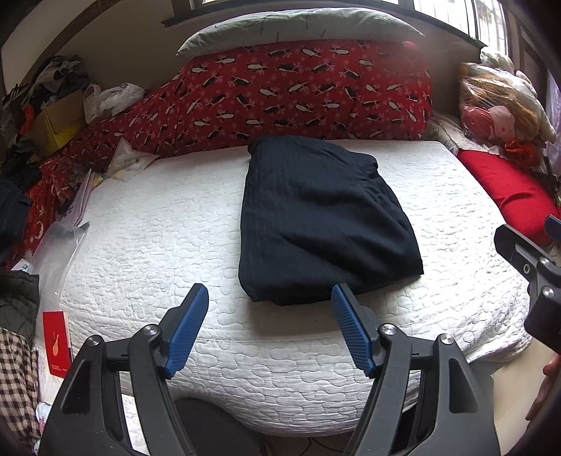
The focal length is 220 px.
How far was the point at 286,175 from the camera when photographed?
0.302 metres

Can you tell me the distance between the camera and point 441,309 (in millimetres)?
204

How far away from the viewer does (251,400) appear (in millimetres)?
195

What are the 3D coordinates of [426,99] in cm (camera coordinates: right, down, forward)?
(48.4, -40.6, 44.1)

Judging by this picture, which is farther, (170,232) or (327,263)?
(170,232)

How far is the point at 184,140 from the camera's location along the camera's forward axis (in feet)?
1.953

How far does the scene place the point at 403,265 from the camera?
0.607 feet

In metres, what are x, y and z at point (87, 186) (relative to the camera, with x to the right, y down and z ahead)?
(-0.618, -0.151, 0.530)

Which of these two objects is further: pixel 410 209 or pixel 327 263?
pixel 410 209

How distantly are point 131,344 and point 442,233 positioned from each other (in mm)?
402

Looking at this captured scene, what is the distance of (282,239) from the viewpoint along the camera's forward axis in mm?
228

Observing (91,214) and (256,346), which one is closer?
(256,346)

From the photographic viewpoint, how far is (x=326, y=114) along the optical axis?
52.9 cm

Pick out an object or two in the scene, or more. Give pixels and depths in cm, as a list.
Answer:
- white quilted bed [157, 245]: 33.2 cm
- dark folded garment [322, 217]: 23.9 cm
- red patterned bedding [298, 94]: 49.4 cm

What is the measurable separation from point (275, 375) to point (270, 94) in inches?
23.83

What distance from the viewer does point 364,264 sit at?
196 millimetres

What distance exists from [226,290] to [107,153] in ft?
2.451

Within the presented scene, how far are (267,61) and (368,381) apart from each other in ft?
2.193
